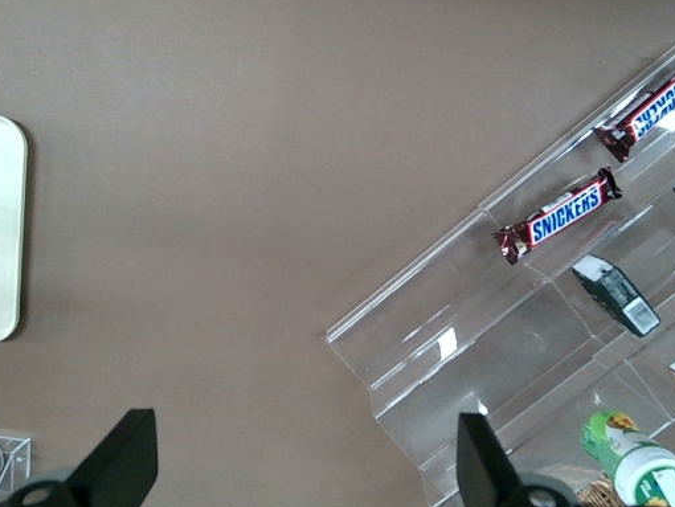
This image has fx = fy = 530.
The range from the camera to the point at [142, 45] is 572 millimetres.
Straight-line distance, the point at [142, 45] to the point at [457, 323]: 466 millimetres.
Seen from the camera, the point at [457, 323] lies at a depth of 600 millimetres.
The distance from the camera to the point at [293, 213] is 600 millimetres.
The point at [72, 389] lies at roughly 643 millimetres from the camera.
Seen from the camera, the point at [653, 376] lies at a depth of 576 millimetres.
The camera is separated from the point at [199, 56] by 572 millimetres.
